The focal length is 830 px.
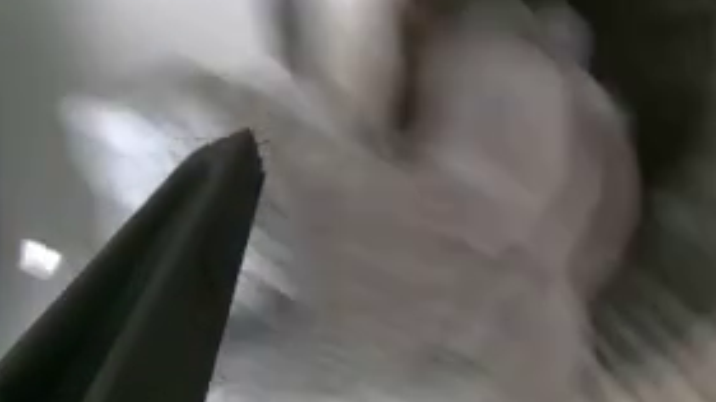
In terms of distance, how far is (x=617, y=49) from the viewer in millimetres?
592

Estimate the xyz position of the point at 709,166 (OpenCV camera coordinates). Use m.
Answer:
(0.234, -0.023, 0.516)

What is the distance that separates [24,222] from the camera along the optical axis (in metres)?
0.657

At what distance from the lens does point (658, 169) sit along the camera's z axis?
568 mm

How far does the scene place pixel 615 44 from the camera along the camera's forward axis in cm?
59.3

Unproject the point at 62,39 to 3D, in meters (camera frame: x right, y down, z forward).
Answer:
(-0.208, -0.117, 0.636)

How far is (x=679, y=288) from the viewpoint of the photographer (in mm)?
479

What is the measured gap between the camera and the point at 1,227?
0.654 m

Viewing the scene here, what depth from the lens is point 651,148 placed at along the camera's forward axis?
1.888ft

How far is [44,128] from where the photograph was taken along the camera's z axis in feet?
2.119

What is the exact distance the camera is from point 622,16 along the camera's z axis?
586 millimetres
